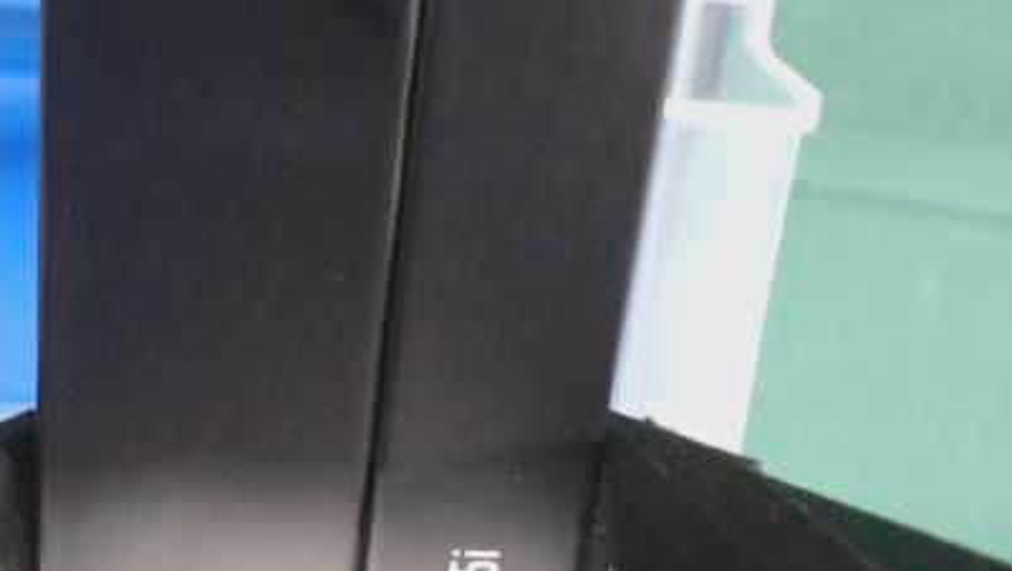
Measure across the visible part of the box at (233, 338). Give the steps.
Real size ≈ 2.7 cm
Endpoints: (41, 333), (379, 343)
Size in pixels = √((379 - 41)² + (343 - 333)²) = 338 px
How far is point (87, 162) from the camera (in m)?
0.123
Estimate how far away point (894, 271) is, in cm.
44.2
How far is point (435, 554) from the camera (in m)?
0.147
